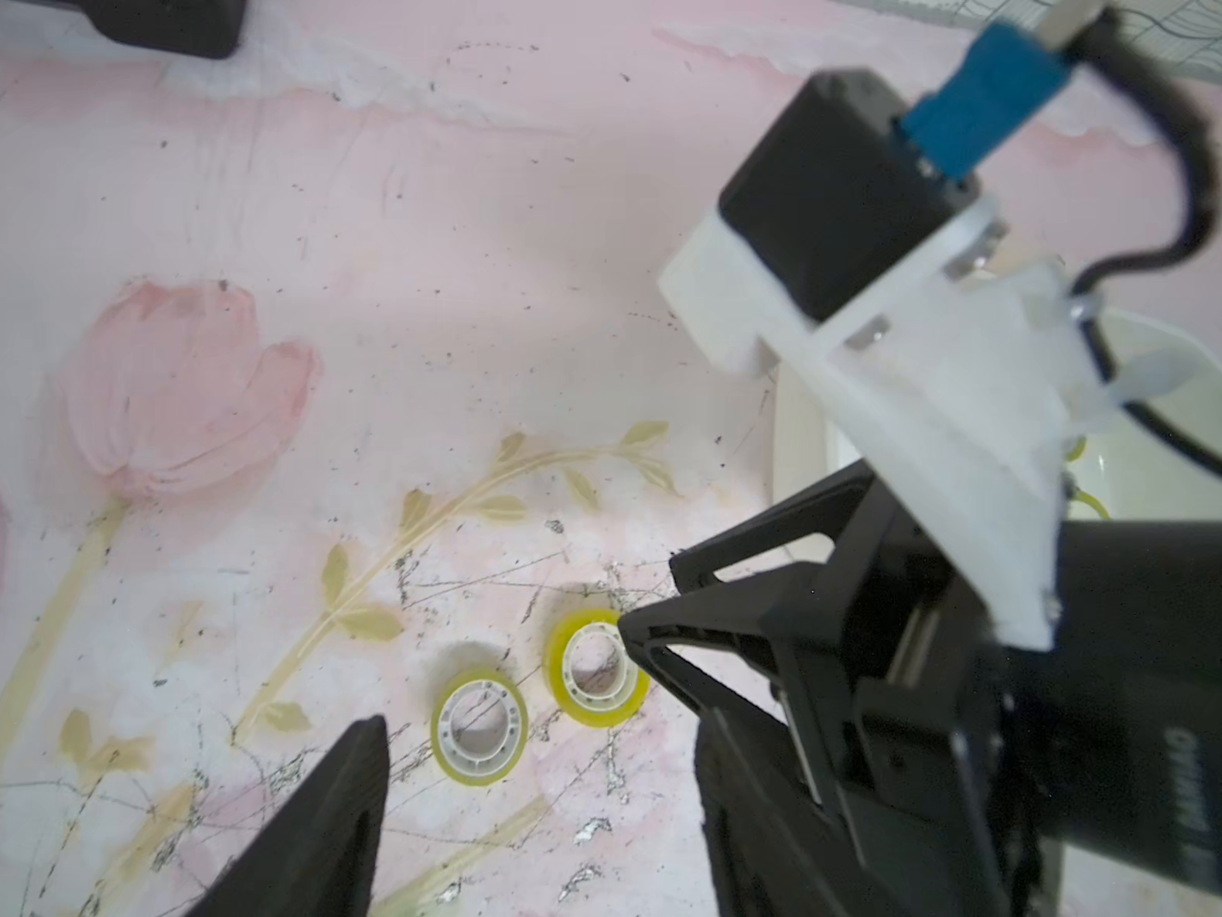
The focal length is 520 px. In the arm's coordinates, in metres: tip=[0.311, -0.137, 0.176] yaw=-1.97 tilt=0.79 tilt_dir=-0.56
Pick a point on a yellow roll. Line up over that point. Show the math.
Yellow roll: pixel (610, 707)
Where the gripper would land: (491, 678)
Offset right in the image ≈ 0.053 m
Offset up in the image ≈ -0.012 m
Image right, in the arm's axes = (cos(yaw), sin(yaw)) = (cos(-1.97), sin(-1.97)) = (-0.389, -0.921)
Image up, in the arm's axes = (-sin(yaw), cos(yaw)) = (0.921, -0.389)
Move = offset right × image right + offset up × image up = 0.053 × (-0.389, -0.921) + (-0.012) × (0.921, -0.389) = (-0.032, -0.044) m
Target = tip + move = (0.311, -0.137) + (-0.032, -0.044) = (0.279, -0.181) m
Length of the move = √((-0.032)² + (-0.044)²) = 0.054 m
Lined up to begin with (within 0.02 m)? 0.054 ≥ 0.02, so no
